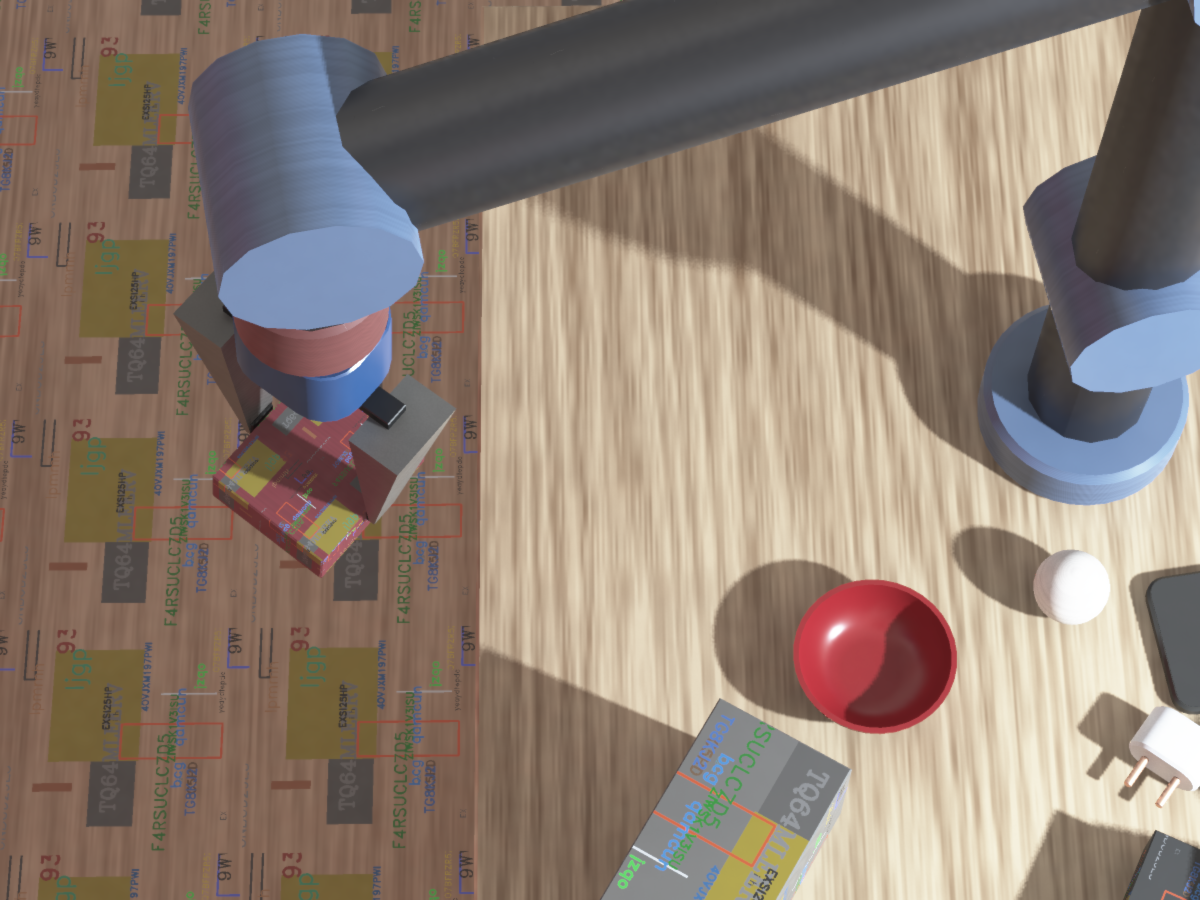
camera-nearest of the charger @ (x=1167, y=751) and the spot at pixel (x=272, y=257): the spot at pixel (x=272, y=257)
the bowl @ (x=875, y=656) depth estimate: 151 cm
3D dist the charger @ (x=1167, y=751) to the ball @ (x=1071, y=587): 10 cm
the spot at pixel (x=1184, y=383) z-depth: 155 cm
